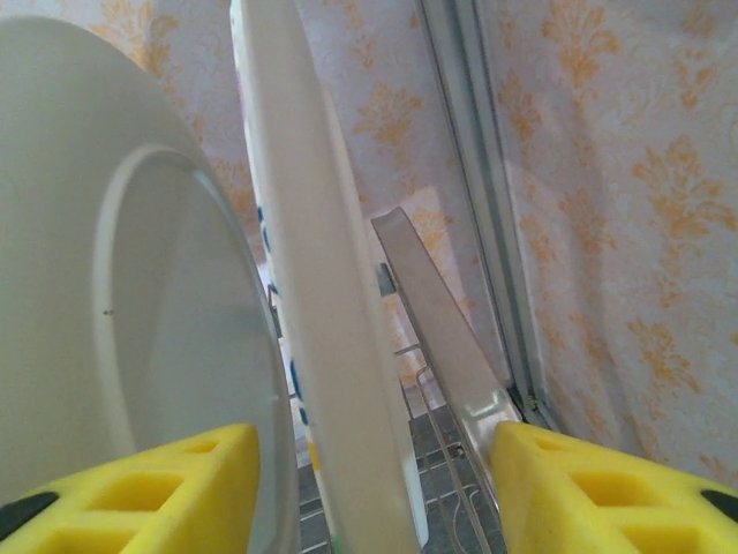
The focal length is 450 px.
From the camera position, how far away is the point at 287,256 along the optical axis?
0.266 feet

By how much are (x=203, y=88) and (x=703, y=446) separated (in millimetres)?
414

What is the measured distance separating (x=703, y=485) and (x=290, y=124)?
9.0 cm

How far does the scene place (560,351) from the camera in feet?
1.542

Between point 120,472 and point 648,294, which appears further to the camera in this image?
point 648,294

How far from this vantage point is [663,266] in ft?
0.789

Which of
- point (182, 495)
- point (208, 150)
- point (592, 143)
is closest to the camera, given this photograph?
point (182, 495)

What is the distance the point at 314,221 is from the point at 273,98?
2.5cm

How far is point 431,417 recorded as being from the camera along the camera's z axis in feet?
1.868

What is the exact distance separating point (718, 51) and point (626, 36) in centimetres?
4.6

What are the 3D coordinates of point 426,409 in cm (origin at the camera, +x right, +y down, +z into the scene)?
(7.1, 18.4, 61.1)

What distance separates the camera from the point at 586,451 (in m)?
0.076

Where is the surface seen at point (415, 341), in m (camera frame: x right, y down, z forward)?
(0.050, 0.081, 0.539)

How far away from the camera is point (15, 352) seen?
0.082 m

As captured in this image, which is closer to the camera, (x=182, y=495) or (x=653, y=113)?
(x=182, y=495)

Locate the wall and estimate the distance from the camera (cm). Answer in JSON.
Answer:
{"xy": [600, 230], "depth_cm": 28.7}

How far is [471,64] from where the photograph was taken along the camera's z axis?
1.081 feet

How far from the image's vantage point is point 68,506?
2.39 inches

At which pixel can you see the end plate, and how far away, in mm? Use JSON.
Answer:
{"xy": [311, 290], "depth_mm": 81}
